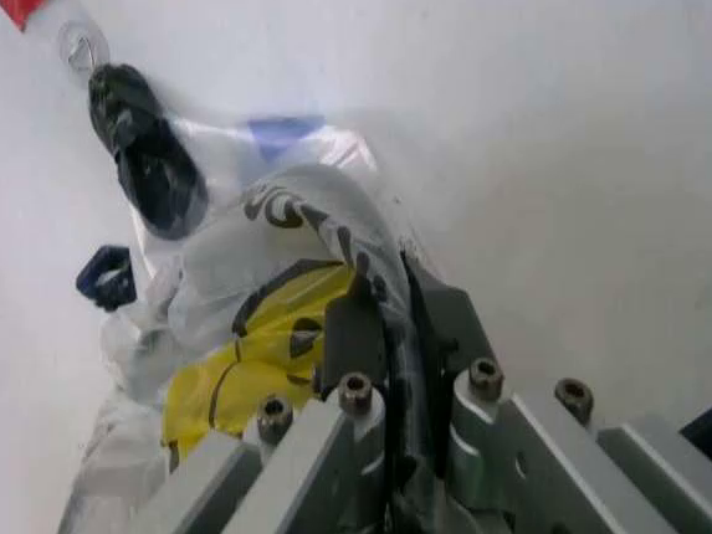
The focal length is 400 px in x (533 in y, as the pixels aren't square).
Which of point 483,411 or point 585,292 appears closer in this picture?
point 483,411

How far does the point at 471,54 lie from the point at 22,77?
362mm

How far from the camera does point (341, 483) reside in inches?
3.03

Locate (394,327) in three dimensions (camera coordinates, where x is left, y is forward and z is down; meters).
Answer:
(-0.011, 0.112, 0.013)

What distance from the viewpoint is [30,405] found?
0.407m

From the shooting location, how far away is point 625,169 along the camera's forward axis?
35.9 centimetres

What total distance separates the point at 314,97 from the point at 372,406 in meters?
0.278

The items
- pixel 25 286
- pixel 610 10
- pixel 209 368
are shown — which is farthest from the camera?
pixel 25 286

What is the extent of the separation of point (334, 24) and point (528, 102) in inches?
6.54

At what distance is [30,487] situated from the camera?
0.437 metres

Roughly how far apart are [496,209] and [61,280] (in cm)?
40.7

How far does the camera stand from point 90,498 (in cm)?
16.8

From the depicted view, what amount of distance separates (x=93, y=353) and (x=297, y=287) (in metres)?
0.357

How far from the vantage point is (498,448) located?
0.281 ft

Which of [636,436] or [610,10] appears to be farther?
[610,10]

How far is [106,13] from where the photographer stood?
0.306 meters

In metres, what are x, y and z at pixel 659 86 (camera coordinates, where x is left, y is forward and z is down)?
(-0.251, 0.341, -0.112)

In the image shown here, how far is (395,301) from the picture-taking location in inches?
4.51

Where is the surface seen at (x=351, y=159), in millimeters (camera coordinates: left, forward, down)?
(4, 312, -62)

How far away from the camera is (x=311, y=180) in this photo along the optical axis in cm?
14.0

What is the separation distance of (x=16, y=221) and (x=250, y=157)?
227 millimetres

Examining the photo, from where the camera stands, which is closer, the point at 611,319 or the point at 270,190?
the point at 270,190

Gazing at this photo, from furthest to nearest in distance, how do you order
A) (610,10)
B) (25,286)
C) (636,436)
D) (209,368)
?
(25,286) → (610,10) → (209,368) → (636,436)
